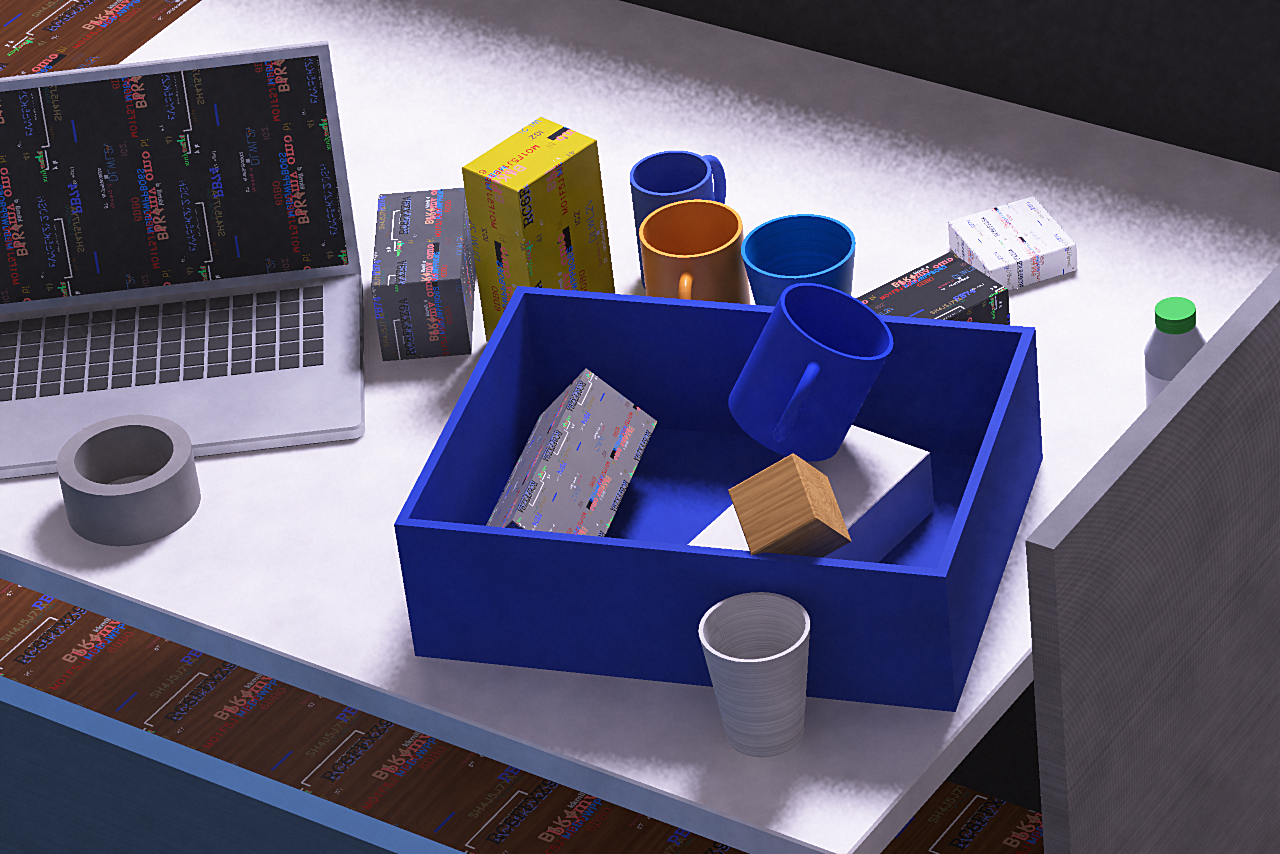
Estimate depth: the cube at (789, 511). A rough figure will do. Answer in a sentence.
Looking through the camera, the cube at (789, 511) is about 3.2 metres away.
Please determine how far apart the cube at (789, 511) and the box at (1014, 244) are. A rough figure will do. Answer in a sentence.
Between the cube at (789, 511) and the box at (1014, 244), the distance is 0.5 metres.
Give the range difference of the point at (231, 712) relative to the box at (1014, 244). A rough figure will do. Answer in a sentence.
The additional distance from the camera to the point at (231, 712), beyond the box at (1014, 244), is 0.9 metres.
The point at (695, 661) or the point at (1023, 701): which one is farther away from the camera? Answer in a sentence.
Of the point at (695, 661) and the point at (1023, 701), the more distant from the viewpoint is the point at (1023, 701).
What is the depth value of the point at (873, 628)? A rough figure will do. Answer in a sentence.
Measured from the camera, the point at (873, 628) is 3.2 metres away.
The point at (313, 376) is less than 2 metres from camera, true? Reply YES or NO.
NO
